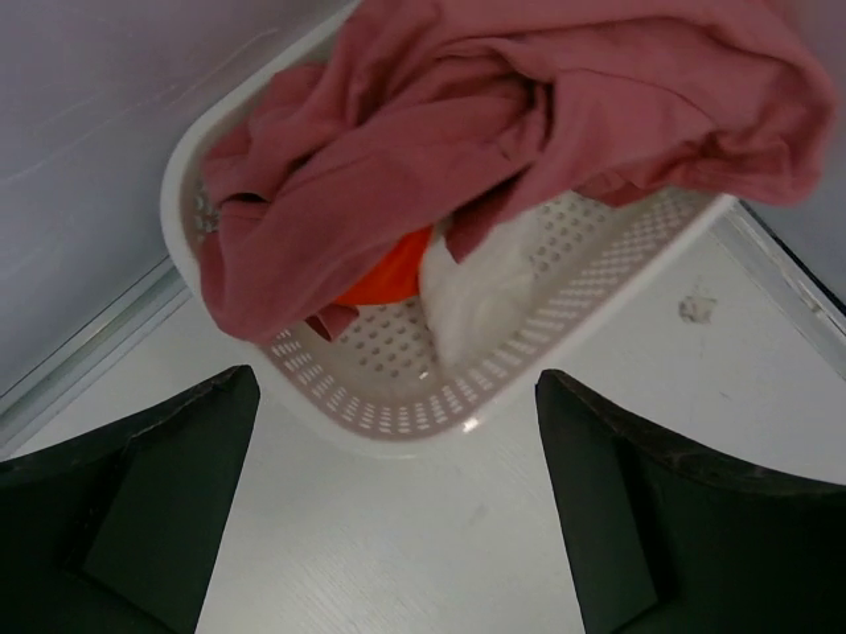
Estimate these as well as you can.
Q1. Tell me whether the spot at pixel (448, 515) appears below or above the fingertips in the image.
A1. In the image, the spot at pixel (448, 515) is below the fingertips.

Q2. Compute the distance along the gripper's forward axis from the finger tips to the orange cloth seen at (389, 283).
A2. Counting only the direction the gripper points, the orange cloth seen at (389, 283) is ahead of the jaw tips by 12.8 centimeters.

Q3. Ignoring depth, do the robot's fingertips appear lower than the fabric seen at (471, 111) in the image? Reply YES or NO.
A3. YES.

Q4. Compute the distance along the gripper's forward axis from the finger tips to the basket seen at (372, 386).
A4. Counting only the direction the gripper points, the basket seen at (372, 386) is ahead of the jaw tips by 11.9 centimeters.

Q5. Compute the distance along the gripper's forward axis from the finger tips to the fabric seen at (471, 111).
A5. Counting only the direction the gripper points, the fabric seen at (471, 111) is ahead of the jaw tips by 12.5 centimeters.

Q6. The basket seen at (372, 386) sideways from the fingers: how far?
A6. I need to move sideways to line up with the basket seen at (372, 386), and the move is 2.5 centimeters to the left.

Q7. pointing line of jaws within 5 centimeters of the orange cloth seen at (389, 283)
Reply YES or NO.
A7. NO

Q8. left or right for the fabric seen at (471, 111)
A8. For alignment with the fabric seen at (471, 111), the direction of travel is right.

